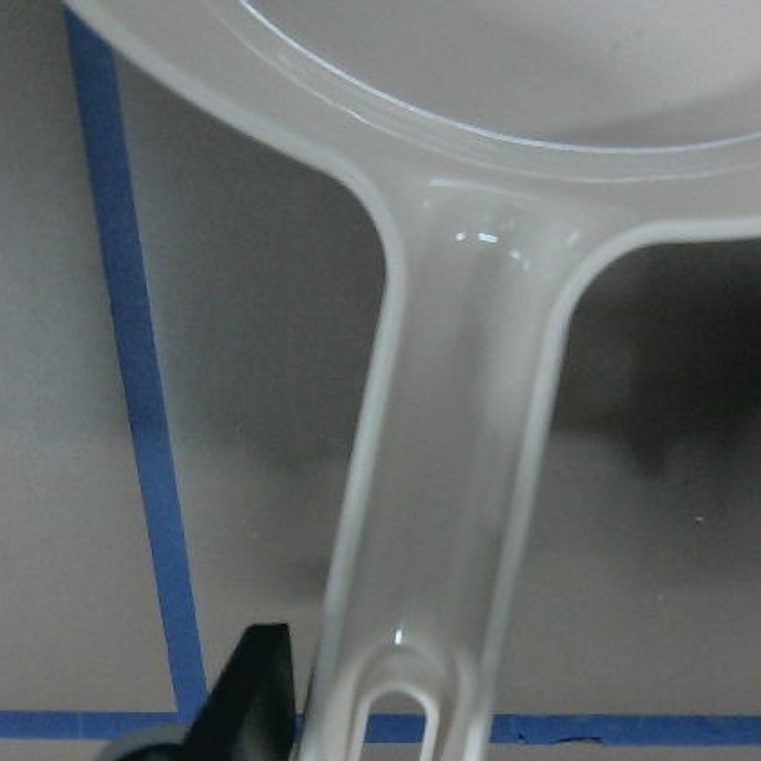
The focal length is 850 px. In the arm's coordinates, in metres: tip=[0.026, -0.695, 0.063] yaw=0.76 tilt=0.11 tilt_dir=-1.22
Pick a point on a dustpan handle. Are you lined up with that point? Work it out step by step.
Dustpan handle: pixel (425, 544)
Where the gripper would land: (534, 510)
Gap right in the image ≈ -0.022 m
Gap up in the image ≈ 0.013 m (as if seen from straight overhead; perspective puts the point's pixel below the landing spot)
Image right, in the arm's axes = (cos(yaw), sin(yaw)) = (cos(0.76), sin(0.76)) = (0.725, 0.689)
Image up, in the arm's axes = (-sin(yaw), cos(yaw)) = (-0.689, 0.725)
Move = gap right × image right + gap up × image up = -0.022 × (0.725, 0.689) + 0.013 × (-0.689, 0.725) = (-0.025, -0.006) m
Goal = tip + move = (0.026, -0.695) + (-0.025, -0.006) = (0.001, -0.701) m
Distance to move = √((-0.025)² + (-0.006)²) = 0.026 m
Lined up (within 0.02 m)? 0.026 ≥ 0.02, so no
